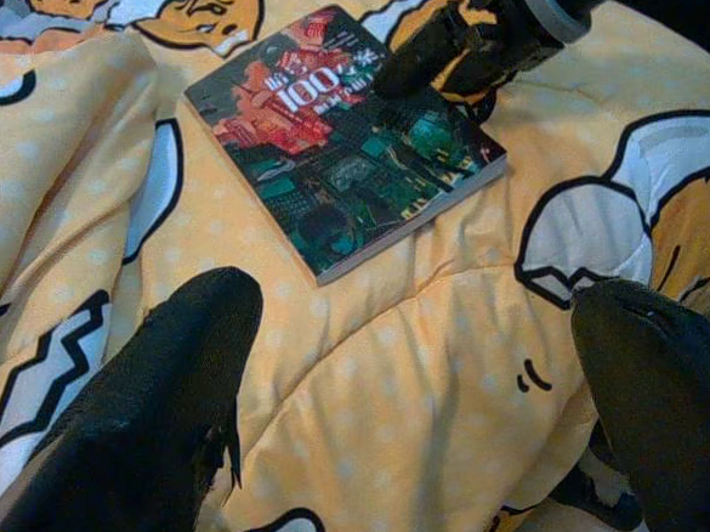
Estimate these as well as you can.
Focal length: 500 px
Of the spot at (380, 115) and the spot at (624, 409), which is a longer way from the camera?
the spot at (380, 115)
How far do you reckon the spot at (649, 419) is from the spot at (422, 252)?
8.9 in
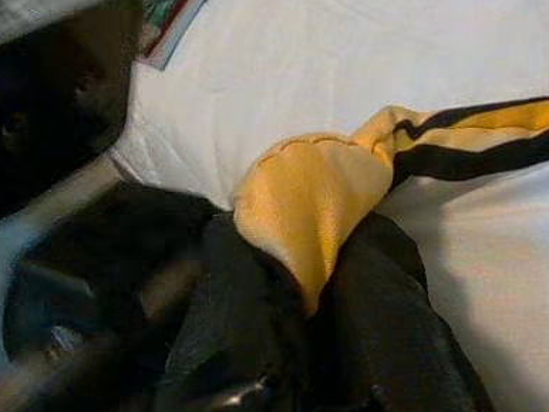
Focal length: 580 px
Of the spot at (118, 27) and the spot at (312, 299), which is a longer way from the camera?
the spot at (118, 27)
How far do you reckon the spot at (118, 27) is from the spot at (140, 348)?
2.4 in
